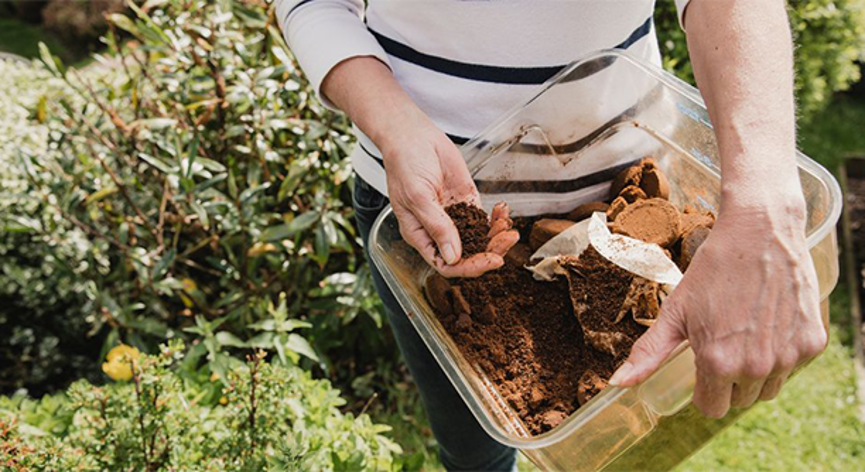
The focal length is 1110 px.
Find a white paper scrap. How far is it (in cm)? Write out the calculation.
Pixel: (632, 253)
Endpoints: (588, 228), (680, 280)
Apparent size = sqrt((680 - 588)^2 + (280 - 228)^2) = 106 px
Real size ≈ 10.1 cm
Distance = focal length * real size / apparent size = 1110 * 10.1 / 106 = 105.8 cm
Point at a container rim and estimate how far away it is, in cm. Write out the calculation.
Pixel: (607, 393)
Endpoints: (445, 372), (704, 105)
Apparent size = sqrt((704 - 445)^2 + (372 - 105)^2) = 372 px
Real size ≈ 34.4 cm
Distance = focal length * real size / apparent size = 1110 * 34.4 / 372 = 102.6 cm
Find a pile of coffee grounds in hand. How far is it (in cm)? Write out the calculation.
Pixel: (469, 228)
Endpoints: (461, 202), (479, 252)
Apparent size = sqrt((479 - 461)^2 + (252 - 202)^2) = 53 px
Real size ≈ 5.3 cm
Distance = focal length * real size / apparent size = 1110 * 5.3 / 53 = 111.0 cm
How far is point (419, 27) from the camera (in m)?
1.235
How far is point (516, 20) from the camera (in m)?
1.188
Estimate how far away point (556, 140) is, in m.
1.270
